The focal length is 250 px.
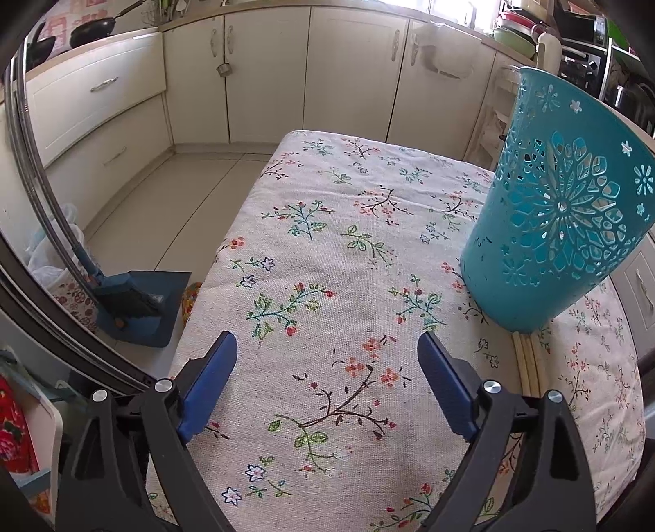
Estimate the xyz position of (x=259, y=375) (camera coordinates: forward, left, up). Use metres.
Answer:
(0.117, 0.034, -0.056)

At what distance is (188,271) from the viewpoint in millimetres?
680

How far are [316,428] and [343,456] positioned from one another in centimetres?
2.0

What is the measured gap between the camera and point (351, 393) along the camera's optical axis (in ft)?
0.38

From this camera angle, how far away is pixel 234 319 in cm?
13.5

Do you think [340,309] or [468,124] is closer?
[340,309]

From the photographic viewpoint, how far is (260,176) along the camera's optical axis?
23.4 cm

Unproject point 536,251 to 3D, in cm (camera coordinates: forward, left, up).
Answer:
(10.5, -11.8, 0.8)

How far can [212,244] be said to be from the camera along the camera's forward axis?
0.76 metres

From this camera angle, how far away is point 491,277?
143mm

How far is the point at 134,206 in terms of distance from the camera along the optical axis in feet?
2.81

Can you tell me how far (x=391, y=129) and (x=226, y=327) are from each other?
1.07 meters

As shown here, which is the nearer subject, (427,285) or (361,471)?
(361,471)

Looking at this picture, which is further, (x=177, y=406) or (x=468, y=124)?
(x=468, y=124)

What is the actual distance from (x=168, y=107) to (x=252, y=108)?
0.49 meters

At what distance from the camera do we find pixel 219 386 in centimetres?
8.9

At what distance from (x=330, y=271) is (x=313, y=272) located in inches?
0.46
